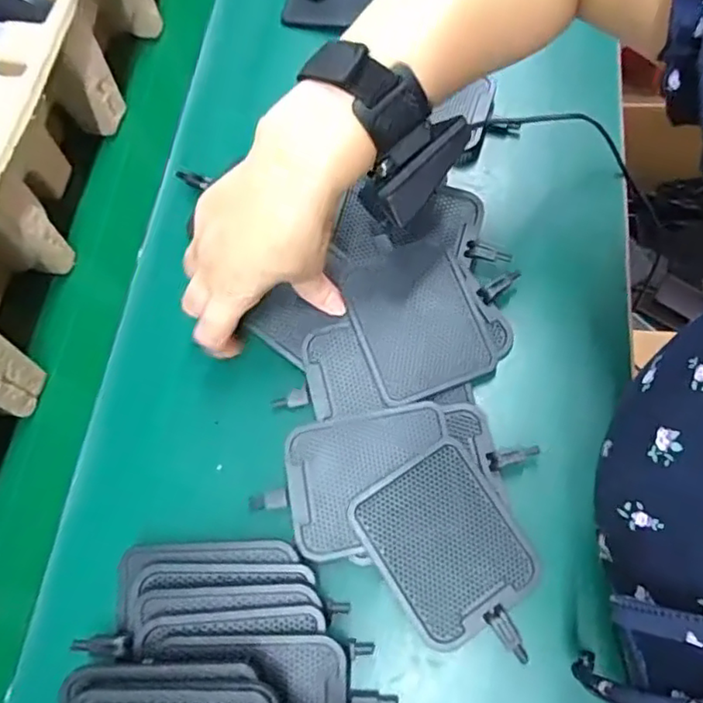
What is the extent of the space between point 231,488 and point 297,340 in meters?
0.10

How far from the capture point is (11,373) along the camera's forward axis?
40.8cm

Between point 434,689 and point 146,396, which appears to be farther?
point 146,396

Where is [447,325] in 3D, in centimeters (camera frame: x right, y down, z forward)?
(6.5, -1.7, 39.9)

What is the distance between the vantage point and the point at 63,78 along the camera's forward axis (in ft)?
1.48

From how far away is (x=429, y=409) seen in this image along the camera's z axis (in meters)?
0.38

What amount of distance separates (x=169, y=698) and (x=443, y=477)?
0.18 m

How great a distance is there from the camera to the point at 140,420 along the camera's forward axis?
0.42 m

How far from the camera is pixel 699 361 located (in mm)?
211

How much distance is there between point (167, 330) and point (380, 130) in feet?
0.70

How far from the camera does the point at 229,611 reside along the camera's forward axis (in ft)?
1.11

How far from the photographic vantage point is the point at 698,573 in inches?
7.74

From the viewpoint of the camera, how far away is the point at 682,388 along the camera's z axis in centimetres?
21.1

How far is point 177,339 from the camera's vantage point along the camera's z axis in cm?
43.1

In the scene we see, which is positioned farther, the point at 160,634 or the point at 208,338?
the point at 208,338

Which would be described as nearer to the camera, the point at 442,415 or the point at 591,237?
the point at 442,415

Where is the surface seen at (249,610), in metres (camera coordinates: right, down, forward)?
(-0.052, 0.138, 0.339)

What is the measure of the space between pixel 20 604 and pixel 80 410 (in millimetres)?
132

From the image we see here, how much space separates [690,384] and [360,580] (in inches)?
8.95

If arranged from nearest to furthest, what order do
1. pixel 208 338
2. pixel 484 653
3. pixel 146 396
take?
pixel 484 653 < pixel 208 338 < pixel 146 396

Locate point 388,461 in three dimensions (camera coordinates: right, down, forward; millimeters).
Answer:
(24, 67, 371)

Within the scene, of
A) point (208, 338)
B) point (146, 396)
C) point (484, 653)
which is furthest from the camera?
point (146, 396)

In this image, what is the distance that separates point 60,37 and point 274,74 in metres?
0.16
